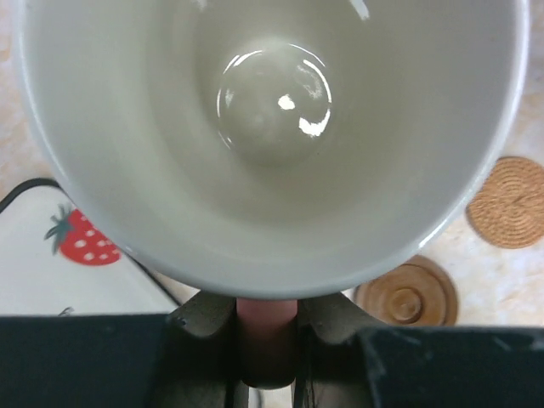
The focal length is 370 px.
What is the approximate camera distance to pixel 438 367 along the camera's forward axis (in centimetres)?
3.5

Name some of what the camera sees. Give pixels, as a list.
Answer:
- pink cup (160, 170)

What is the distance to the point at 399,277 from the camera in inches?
15.19

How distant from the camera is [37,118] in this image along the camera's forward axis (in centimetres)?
7.4

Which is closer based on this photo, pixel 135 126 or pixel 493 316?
pixel 135 126

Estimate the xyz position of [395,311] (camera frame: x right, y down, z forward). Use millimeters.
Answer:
(131, 114, 388)

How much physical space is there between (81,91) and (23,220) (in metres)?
0.38

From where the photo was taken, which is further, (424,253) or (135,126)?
(424,253)

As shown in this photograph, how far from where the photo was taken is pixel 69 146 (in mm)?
79

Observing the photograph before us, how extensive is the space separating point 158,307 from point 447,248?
1.039 ft

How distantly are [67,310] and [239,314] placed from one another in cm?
37.2

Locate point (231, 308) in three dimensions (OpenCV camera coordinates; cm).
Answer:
(-1.0, 2.6, 9.0)

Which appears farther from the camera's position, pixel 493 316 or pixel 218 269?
pixel 493 316

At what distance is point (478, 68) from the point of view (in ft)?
0.27

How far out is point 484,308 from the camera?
0.39m

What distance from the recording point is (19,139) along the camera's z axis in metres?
0.40

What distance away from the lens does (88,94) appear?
0.09 metres
